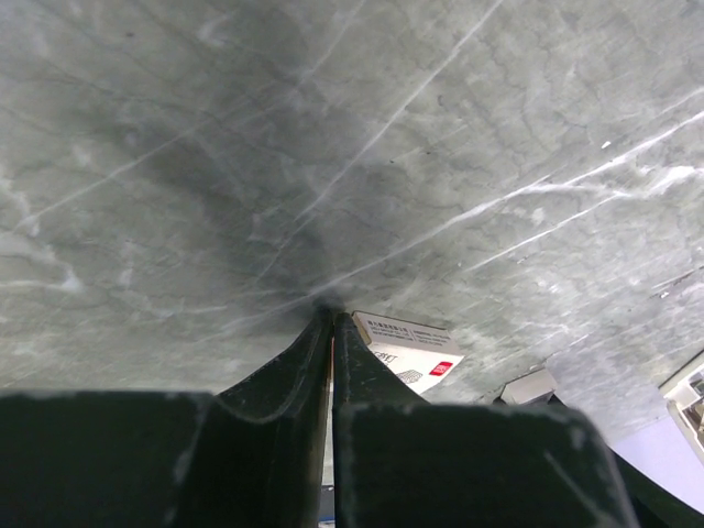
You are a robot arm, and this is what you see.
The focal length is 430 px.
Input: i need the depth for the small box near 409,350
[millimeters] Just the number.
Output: 157
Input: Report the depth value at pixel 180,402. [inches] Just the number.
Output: 1.3
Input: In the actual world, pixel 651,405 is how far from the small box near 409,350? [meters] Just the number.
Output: 0.533
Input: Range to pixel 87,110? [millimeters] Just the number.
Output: 76
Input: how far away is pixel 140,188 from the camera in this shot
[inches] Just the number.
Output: 3.6
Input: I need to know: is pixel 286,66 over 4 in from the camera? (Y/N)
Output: N.
